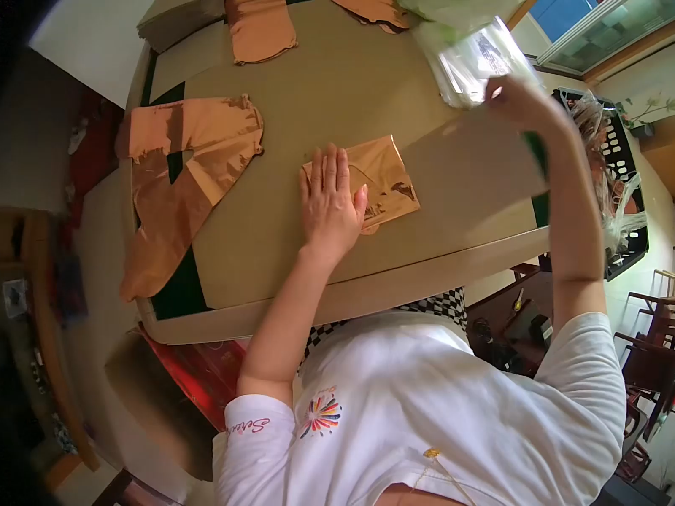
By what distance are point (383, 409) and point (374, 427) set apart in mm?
26

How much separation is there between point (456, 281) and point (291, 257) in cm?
30.0

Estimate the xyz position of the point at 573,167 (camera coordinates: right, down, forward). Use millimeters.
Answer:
(249, -93, 179)

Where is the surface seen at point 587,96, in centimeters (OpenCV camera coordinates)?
(53.4, -35.4, 28.0)

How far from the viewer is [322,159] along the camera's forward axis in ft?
1.205

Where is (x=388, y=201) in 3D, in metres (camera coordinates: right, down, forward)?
(0.074, -0.076, 0.373)

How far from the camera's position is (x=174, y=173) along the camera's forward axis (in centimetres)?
37.8

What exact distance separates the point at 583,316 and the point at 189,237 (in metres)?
0.553

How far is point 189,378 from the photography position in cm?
43.5

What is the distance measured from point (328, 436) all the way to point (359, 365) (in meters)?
0.122

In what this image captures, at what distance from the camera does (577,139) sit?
0.563 ft

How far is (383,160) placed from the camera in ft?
1.184

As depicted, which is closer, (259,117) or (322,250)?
(322,250)

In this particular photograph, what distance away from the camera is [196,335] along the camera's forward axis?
0.382 m

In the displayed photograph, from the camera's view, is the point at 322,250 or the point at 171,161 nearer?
the point at 322,250

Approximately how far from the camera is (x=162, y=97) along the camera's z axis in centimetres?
37.6

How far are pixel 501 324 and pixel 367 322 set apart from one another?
21.10 inches

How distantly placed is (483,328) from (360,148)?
2.185 feet

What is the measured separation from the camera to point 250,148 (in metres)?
0.368

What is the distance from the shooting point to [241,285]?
0.374 m
